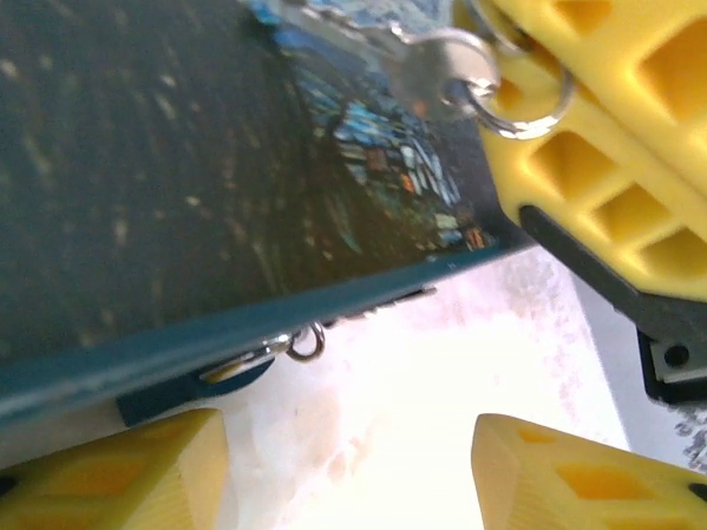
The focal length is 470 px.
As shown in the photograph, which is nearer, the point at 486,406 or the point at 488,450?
the point at 488,450

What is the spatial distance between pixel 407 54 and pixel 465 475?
0.609ft

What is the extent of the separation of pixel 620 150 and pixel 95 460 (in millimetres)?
89

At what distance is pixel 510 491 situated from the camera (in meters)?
0.075

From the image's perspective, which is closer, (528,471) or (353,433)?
(528,471)

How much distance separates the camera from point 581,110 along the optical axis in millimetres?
61

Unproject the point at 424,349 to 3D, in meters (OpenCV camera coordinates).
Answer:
(0.031, 0.038, 0.206)

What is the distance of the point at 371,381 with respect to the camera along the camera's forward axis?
0.551 ft

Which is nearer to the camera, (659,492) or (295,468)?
(659,492)

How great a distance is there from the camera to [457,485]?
191mm

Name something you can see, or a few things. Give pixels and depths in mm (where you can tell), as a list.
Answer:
- padlock [196,385]
- tin [119,190]
- key [425,61]: 62 mm

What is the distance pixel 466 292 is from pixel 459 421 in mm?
79

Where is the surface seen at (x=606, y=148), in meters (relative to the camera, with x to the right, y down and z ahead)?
(0.034, -0.016, 0.063)

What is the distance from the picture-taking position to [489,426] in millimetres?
84

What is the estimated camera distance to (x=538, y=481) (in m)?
0.066

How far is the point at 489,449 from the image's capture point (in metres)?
0.085

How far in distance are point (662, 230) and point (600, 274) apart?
1.4cm

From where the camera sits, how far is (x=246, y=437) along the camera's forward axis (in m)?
0.119
